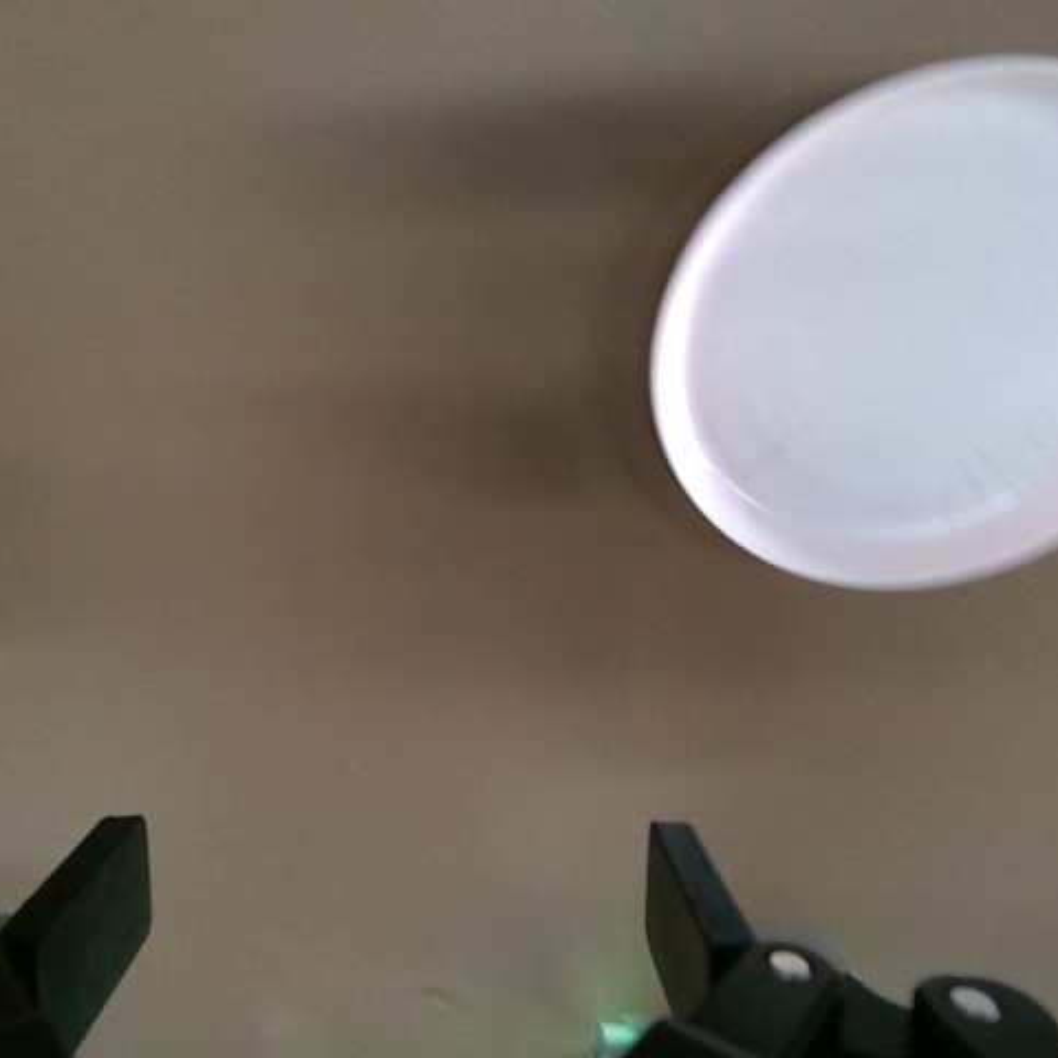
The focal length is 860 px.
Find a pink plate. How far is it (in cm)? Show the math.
Location: (907, 318)
Opposite edges: (904, 73), (904, 589)
Apparent span = 589 - 73 = 516 px
Physical span ≈ 18.8 cm
Depth = focal length × physical span / apparent span = 860 × 18.8 / 516 = 31.3 cm
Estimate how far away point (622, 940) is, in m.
0.51
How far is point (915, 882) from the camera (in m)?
0.45
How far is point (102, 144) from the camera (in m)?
0.31
